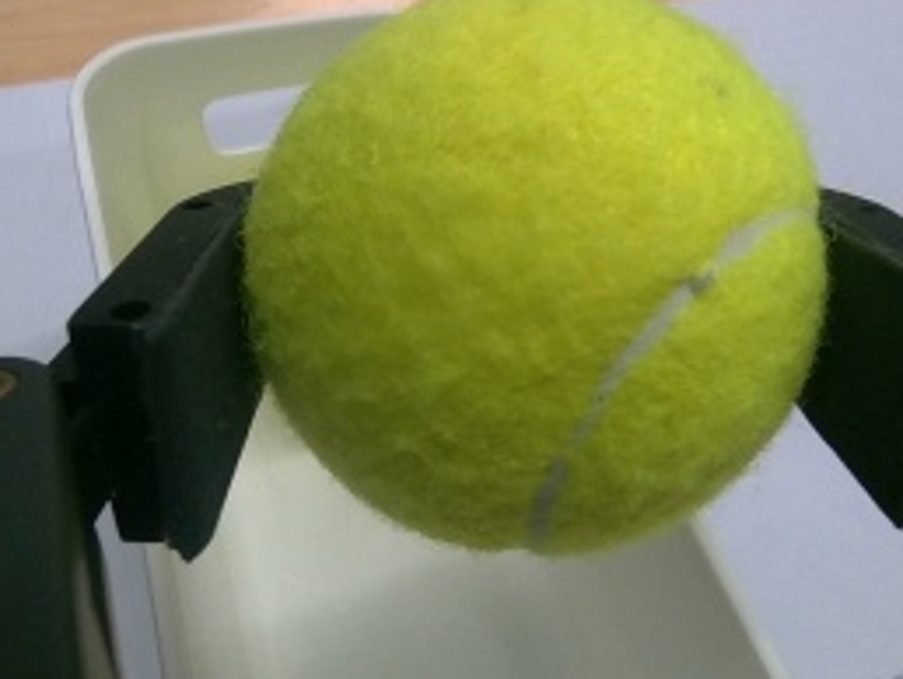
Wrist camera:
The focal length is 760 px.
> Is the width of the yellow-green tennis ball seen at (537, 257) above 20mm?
yes
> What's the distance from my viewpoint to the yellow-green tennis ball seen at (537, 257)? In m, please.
about 0.058m
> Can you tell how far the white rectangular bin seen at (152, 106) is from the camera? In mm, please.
about 208mm
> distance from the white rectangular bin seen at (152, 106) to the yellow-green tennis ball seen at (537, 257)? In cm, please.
about 18.3cm
